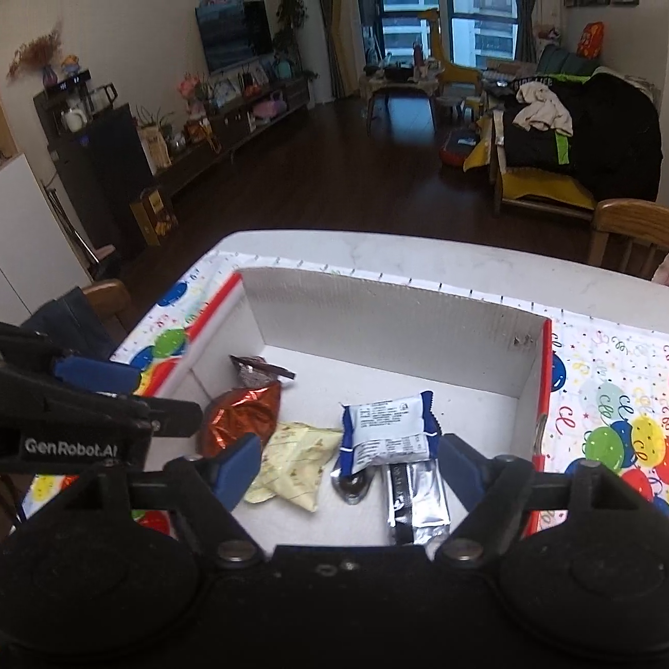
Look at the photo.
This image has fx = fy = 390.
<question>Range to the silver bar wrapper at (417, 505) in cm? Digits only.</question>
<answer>27.4</answer>
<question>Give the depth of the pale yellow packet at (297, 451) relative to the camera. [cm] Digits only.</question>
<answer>29.5</answer>
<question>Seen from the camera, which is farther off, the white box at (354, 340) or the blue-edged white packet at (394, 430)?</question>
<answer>white box</answer>
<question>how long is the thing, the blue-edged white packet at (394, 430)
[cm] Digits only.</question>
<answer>7.8</answer>
